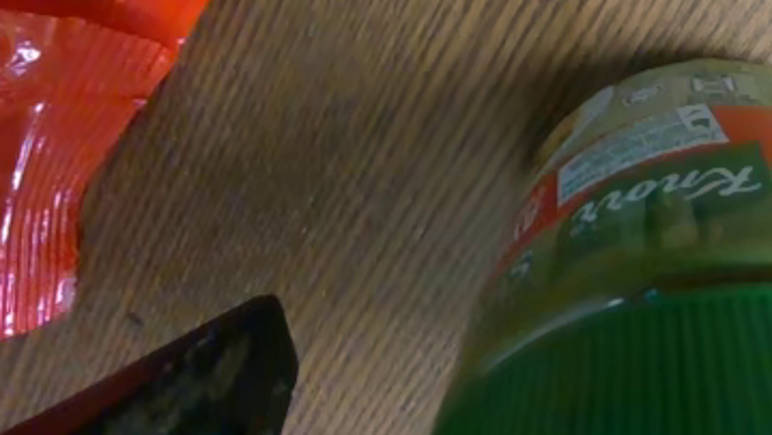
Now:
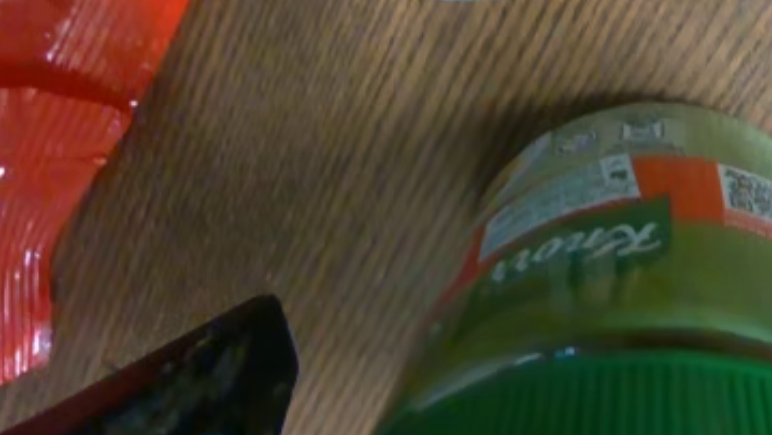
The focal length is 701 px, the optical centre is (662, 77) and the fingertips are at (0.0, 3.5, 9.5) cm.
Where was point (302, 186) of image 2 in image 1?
[345, 137]
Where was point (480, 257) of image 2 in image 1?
[559, 201]
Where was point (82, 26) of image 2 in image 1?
out of view
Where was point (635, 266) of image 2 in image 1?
[739, 205]
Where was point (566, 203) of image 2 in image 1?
[651, 148]
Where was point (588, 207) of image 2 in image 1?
[677, 151]
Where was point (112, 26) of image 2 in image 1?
out of view
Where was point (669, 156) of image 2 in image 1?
[748, 106]
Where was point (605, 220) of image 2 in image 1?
[698, 163]
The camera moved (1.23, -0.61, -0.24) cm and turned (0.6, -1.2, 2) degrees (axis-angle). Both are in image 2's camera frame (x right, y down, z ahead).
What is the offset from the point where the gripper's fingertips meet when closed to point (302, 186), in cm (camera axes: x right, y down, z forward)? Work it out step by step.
Match in image 1: (345, 137)
Lens distortion: small
Without the rotation = (345, 137) rotated by (-0.6, 1.2, -2) degrees = (365, 155)
Disparity in x = 365 - 302 = 63 px
Pixels from centre = 365 - 662 = -297 px
Depth = (focal length × move right - pixels from centre × move ahead) / disparity = (701 × 1.23 - (-297) × (-0.24)) / 63 = (862.23 - 71.28) / 63 = 790.95 / 63 = 12.6 cm
Right of the camera = (x - centre x) × depth / focal length = (302 - 662) × 12.6 / 701 = -6.5 cm
Down from the camera = (y - centre y) × depth / focal length = (186 - 77) × 12.6 / 701 = 2.0 cm
From the fingertips = (right, down, depth) - fingertips = (-6.5, 2.0, 12.6) - (0.0, 3.5, 9.5) = (-6.5, -1.5, 3.1) cm
Between the fingers? no
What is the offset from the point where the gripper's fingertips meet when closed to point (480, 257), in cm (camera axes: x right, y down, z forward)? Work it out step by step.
Match in image 1: (559, 201)
Lens distortion: small
Without the rotation = (559, 201) rotated by (-0.6, 1.2, -2) degrees = (578, 211)
Disparity in x = 578 - 480 = 98 px
Pixels from centre = 578 - 662 = -84 px
Depth = (focal length × move right - pixels from centre × move ahead) / disparity = (701 × 1.23 - (-84) × (-0.24)) / 98 = (862.23 - 20.16) / 98 = 842.07 / 98 = 8.6 cm
Right of the camera = (x - centre x) × depth / focal length = (480 - 662) × 8.6 / 701 = -2.2 cm
Down from the camera = (y - centre y) × depth / focal length = (257 - 77) × 8.6 / 701 = 2.2 cm
From the fingertips = (right, down, depth) - fingertips = (-2.2, 2.2, 8.6) - (0.0, 3.5, 9.5) = (-2.2, -1.3, -0.9) cm
Between the fingers? maybe
